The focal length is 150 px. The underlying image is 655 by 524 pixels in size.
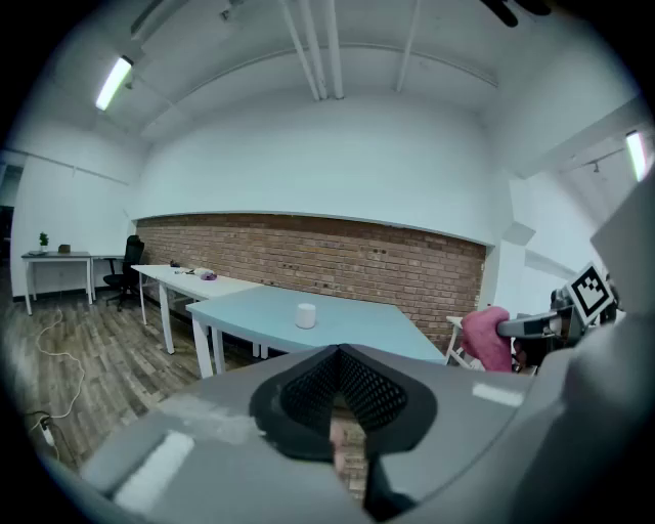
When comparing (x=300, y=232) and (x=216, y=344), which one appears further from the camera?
(x=300, y=232)

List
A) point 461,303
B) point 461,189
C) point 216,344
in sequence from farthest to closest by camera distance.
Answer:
point 461,303 → point 461,189 → point 216,344

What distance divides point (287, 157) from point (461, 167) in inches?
60.68

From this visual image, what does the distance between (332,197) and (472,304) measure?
1.577m

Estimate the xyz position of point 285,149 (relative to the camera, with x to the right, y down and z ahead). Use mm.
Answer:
(-409, -1055, 1175)

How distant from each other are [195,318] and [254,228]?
39.40 inches

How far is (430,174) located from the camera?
1.016 metres

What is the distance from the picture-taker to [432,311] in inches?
45.94

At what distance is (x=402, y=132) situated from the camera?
3.352 feet

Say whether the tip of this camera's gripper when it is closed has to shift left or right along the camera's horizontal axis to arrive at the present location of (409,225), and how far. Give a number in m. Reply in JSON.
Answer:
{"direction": "right", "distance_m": 0.592}

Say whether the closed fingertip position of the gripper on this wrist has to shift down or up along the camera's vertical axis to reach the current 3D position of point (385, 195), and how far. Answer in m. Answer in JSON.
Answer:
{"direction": "up", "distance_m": 0.589}

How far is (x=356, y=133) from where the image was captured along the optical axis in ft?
3.545

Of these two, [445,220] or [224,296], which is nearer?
[224,296]

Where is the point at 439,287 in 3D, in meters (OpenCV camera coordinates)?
(0.937, 0.181, 1.154)

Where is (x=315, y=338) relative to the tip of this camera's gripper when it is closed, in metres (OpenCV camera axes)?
(-0.065, 0.231, 0.461)

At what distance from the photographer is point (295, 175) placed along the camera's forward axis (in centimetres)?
117.1

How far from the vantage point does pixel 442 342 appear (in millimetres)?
1153

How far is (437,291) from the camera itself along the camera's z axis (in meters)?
1.157

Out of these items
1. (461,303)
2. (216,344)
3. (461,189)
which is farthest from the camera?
(461,303)

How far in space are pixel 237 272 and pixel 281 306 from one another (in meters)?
0.845

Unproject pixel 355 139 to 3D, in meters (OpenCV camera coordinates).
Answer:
(0.216, -1.075, 1.086)

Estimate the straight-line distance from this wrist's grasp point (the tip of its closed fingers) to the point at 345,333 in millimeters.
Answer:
593

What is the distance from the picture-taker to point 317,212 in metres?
1.158

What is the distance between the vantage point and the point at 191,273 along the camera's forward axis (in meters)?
1.204

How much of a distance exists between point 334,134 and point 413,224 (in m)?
1.031

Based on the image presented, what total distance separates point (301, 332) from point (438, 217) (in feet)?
4.065

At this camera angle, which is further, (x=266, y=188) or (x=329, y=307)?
(x=266, y=188)
